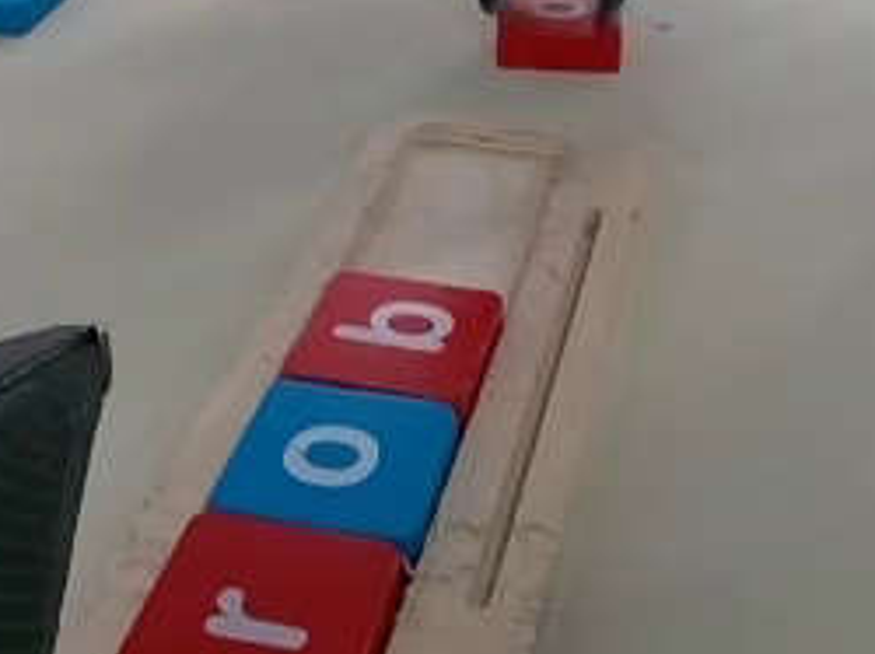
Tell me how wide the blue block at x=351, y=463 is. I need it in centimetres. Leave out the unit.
3.3
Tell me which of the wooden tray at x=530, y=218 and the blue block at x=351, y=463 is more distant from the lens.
wooden tray
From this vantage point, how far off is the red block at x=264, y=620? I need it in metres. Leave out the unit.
0.186
